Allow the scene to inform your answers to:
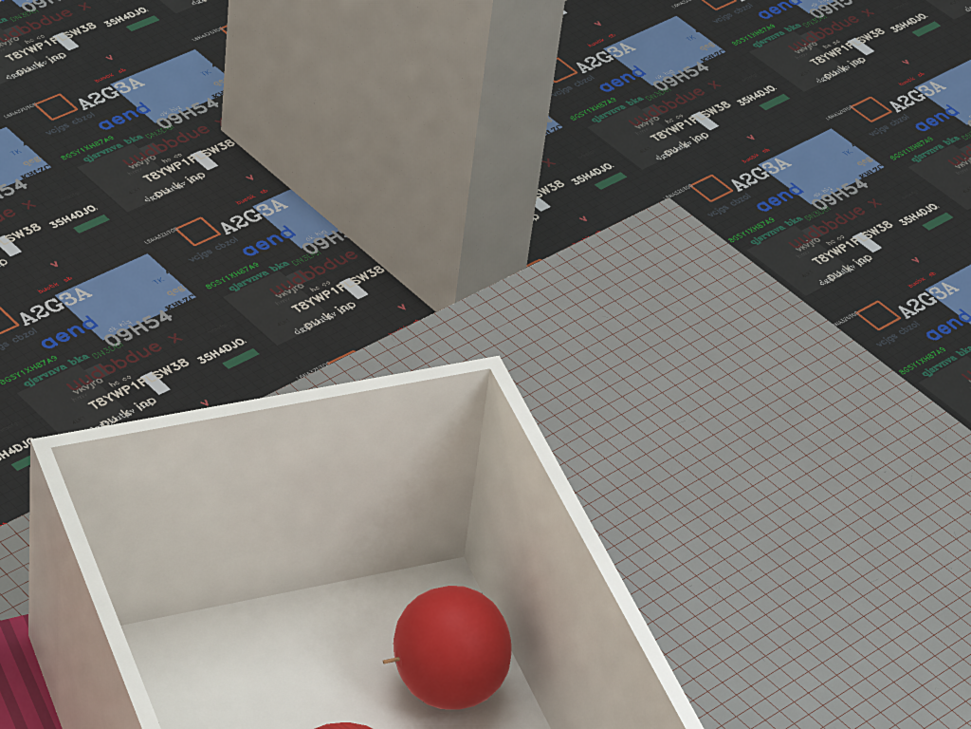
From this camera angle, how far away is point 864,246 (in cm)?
381.2

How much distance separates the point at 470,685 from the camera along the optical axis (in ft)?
6.407

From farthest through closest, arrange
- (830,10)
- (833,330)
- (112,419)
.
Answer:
1. (830,10)
2. (112,419)
3. (833,330)

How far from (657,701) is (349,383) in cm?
29.5

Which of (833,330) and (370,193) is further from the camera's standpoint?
(370,193)

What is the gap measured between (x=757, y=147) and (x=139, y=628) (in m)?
2.040

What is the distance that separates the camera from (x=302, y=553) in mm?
2037

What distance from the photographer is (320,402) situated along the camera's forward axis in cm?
195.2

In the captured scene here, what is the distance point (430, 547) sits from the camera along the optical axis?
2.078 meters

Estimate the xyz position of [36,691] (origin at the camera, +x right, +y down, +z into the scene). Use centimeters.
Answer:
(-27.8, 20.2, 197.6)

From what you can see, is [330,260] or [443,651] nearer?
[443,651]

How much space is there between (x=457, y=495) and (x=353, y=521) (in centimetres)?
7.1

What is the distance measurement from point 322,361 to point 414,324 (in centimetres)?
129.8

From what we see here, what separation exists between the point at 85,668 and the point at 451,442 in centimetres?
29.5

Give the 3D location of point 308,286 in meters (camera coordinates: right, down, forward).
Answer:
(-0.202, -0.090, 3.655)

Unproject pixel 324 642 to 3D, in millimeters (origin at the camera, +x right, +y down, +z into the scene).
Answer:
(-102, 176, 2028)

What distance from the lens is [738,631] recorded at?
2078 mm

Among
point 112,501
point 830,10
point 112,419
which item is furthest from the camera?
point 830,10

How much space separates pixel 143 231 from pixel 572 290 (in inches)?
57.45

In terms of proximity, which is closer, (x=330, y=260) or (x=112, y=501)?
(x=112, y=501)

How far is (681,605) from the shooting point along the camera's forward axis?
6.860 feet

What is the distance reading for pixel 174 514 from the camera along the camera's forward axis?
1.970m

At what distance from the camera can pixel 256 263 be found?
367.5 cm
